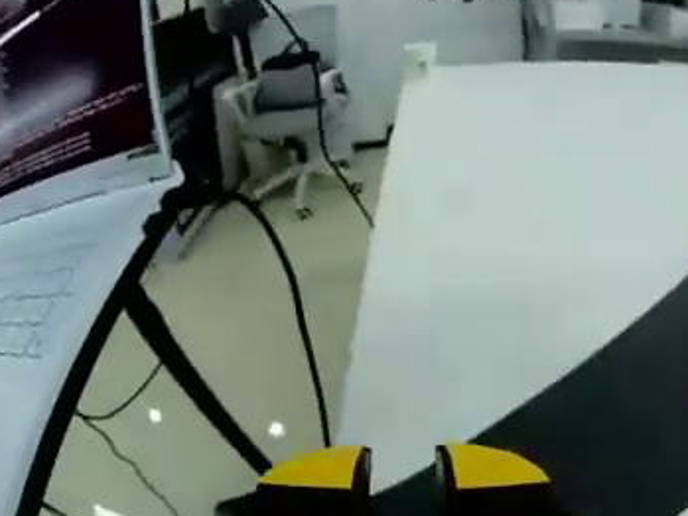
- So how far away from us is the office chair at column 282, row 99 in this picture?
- Somewhere near 191.9 cm.
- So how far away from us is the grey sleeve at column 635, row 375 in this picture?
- Somewhere near 20.0 cm.
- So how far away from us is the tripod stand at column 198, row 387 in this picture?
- Somewhere near 52.6 cm.
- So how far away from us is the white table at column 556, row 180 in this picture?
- Somewhere near 39.8 cm.
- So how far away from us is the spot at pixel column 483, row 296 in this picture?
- Somewhere near 29.0 cm.
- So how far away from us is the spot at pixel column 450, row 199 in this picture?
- Somewhere near 41.0 cm.
